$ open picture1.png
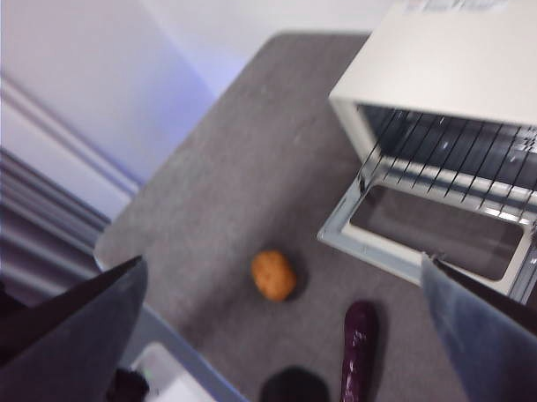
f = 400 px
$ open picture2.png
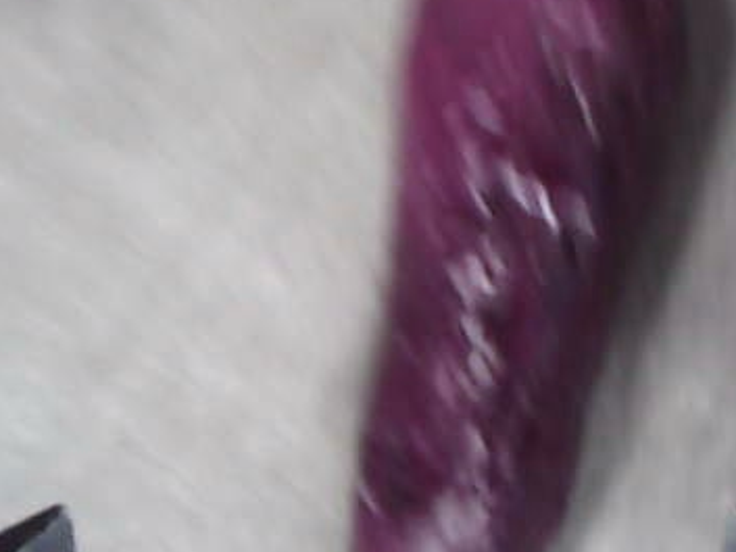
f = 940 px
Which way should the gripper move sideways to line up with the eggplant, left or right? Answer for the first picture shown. right
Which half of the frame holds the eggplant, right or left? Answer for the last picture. right
